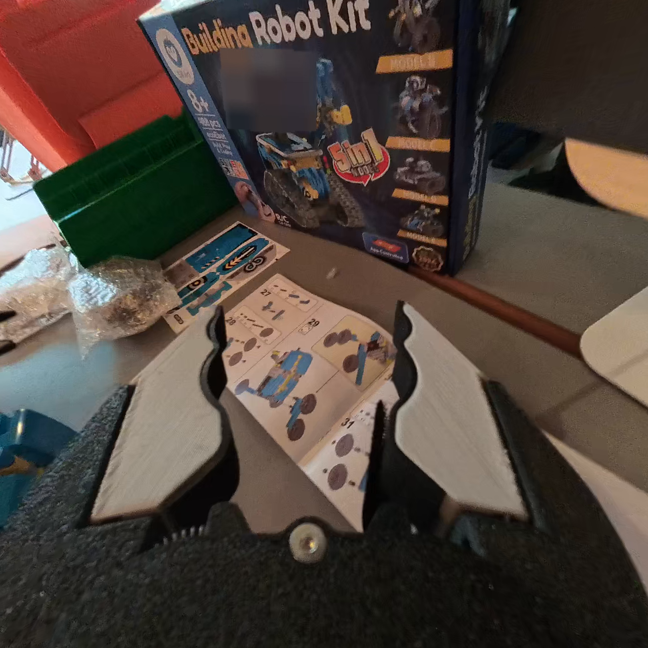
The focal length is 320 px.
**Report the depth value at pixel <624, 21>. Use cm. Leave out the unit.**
15.1

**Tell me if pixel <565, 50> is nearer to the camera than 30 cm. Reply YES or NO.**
YES

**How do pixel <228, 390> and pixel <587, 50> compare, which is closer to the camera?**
pixel <587, 50>

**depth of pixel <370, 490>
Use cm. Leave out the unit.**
20.0

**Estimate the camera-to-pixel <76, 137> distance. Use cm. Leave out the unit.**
50.1

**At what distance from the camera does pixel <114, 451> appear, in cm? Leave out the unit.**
6.8

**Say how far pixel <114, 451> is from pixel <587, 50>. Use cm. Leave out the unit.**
25.0

